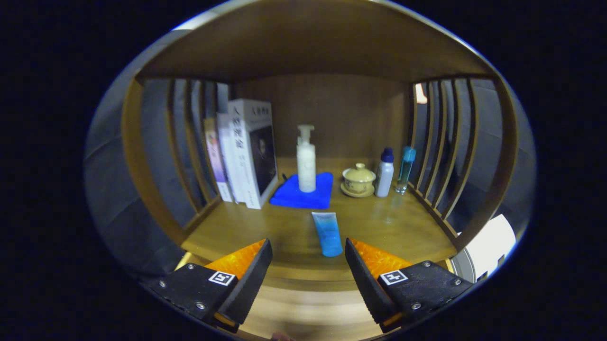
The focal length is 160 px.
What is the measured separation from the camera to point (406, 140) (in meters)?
0.393

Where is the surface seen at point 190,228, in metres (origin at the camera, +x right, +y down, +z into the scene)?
(-0.248, 0.127, 0.242)

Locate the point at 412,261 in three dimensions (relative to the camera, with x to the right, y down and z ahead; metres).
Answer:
(0.172, 0.159, 0.172)

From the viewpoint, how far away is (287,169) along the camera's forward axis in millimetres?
475

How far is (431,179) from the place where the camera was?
278 mm

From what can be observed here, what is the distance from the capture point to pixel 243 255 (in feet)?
0.353

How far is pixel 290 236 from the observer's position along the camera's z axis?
261 mm

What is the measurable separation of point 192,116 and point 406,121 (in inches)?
21.65

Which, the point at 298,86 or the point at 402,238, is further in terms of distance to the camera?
the point at 298,86

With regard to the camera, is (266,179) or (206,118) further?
(266,179)

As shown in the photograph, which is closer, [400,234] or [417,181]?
[400,234]

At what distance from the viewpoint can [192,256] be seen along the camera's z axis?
0.639ft

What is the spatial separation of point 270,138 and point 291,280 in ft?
1.216

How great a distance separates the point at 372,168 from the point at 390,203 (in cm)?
15.8

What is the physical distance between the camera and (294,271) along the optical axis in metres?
0.189

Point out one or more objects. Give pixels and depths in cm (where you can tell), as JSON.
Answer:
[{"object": "white pump bottle", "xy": [306, 161], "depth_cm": 34.8}, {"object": "wooden countertop", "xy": [393, 227], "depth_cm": 25.8}, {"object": "slim blue bottle", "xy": [405, 168], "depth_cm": 34.6}, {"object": "wooden shelf", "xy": [304, 42]}, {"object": "blue cap", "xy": [388, 154], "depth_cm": 32.0}, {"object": "saucer", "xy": [358, 193], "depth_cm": 36.0}]

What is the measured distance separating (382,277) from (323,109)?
42.2 centimetres

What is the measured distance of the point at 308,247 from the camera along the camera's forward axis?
234mm
